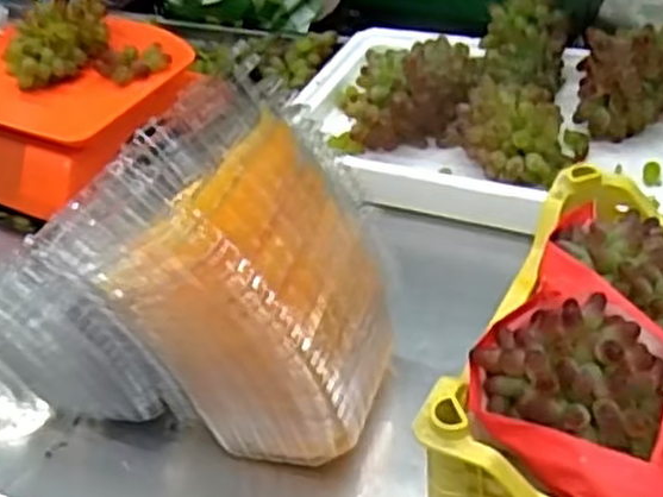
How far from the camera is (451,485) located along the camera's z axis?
1.789ft

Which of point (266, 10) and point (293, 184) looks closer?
point (293, 184)

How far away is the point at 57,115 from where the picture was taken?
90.8 cm

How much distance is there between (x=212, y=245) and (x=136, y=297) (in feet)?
0.26

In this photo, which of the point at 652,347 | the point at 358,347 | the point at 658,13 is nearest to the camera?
the point at 652,347

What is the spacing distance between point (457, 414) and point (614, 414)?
0.304ft

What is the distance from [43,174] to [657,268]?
59.0 centimetres

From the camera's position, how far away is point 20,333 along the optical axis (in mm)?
639

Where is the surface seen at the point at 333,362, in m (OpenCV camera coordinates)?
(0.002, 0.079, 0.602)

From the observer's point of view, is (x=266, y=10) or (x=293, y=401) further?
(x=266, y=10)

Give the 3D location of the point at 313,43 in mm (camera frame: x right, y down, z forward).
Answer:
(-24, -270, 1136)

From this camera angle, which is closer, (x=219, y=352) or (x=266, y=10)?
(x=219, y=352)

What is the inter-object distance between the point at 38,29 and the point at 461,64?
1.487ft

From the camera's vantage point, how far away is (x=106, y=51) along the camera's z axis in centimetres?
95.7

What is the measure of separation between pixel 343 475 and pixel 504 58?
20.15 inches

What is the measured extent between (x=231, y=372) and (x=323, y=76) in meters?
0.53

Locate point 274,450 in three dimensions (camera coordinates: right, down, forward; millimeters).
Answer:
(-42, 150, 641)

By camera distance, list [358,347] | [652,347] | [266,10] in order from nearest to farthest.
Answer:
[652,347] → [358,347] → [266,10]

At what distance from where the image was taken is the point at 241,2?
3.965 ft

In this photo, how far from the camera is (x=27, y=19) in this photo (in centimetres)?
90.7

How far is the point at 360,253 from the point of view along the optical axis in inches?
25.54

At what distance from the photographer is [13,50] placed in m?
0.90

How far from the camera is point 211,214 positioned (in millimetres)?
529
